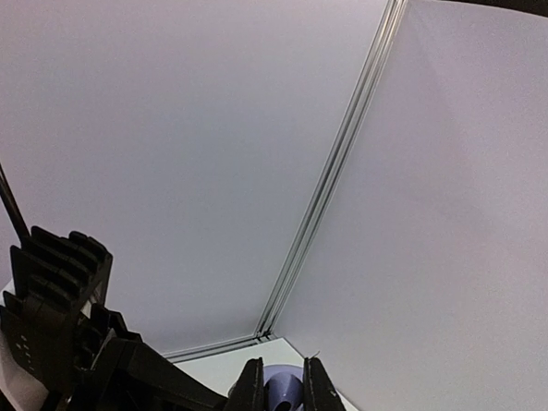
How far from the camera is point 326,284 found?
2.376 ft

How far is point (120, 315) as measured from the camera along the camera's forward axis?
150 mm

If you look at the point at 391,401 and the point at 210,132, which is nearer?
the point at 210,132

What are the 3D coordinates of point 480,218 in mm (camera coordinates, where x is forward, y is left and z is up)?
(486, -372, -22)

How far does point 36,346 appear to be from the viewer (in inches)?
2.50

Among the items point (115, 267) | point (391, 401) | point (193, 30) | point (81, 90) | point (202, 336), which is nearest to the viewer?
point (81, 90)

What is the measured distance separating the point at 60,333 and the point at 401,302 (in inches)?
24.69

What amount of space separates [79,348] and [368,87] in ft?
2.380

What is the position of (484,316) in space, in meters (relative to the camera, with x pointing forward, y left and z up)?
(0.456, -0.380, -0.199)

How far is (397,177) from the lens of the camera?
617mm

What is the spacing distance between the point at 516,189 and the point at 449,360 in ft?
1.119

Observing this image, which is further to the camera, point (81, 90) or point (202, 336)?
point (202, 336)

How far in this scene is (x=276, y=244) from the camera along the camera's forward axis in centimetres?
73.9

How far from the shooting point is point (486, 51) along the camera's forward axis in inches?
18.42

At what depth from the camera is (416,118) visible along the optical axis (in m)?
0.593

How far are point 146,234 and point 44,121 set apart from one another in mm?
253

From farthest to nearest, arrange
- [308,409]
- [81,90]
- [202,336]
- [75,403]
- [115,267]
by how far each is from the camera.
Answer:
[202,336], [115,267], [81,90], [75,403], [308,409]

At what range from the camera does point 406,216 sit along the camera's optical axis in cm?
59.7

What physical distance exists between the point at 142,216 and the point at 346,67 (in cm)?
51.4

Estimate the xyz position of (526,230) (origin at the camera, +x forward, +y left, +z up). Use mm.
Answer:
(421, -434, -42)

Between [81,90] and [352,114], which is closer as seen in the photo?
[81,90]

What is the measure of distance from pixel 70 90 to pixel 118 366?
1.214 feet

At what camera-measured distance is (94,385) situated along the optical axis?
104mm
